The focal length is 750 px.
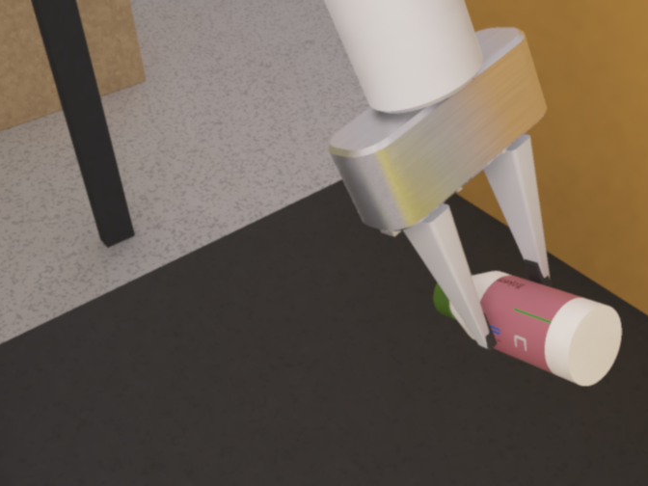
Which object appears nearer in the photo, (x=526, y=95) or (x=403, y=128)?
(x=403, y=128)

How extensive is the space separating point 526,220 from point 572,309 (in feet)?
0.180

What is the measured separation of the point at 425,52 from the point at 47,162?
83.19 inches

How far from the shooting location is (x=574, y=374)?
0.382m

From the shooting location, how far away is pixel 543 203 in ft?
2.789

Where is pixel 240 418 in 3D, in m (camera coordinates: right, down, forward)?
(-0.078, 0.165, 0.710)

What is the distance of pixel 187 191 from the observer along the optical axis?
83.38 inches

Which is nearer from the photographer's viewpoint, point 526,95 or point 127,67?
point 526,95

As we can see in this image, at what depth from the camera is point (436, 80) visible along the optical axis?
12.96 inches

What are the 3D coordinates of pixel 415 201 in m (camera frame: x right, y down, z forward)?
(0.042, -0.019, 0.343)

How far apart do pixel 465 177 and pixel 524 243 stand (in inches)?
3.42

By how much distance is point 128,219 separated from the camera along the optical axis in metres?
1.931

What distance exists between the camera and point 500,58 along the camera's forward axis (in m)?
0.355

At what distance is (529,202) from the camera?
40.1 cm

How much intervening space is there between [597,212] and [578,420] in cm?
22.7

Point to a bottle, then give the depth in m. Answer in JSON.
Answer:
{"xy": [545, 326], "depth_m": 0.389}

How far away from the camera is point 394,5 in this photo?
312mm
